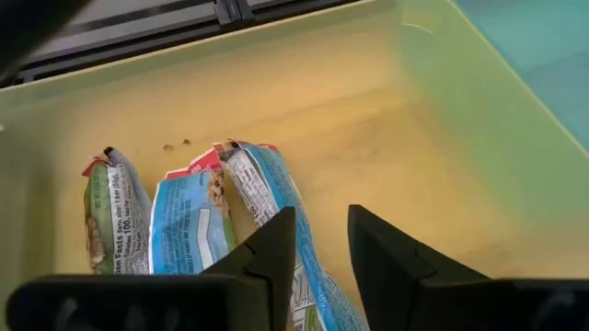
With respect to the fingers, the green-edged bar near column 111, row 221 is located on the left.
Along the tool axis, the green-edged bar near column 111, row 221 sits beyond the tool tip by 3 cm.
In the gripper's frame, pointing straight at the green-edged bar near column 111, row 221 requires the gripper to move down.
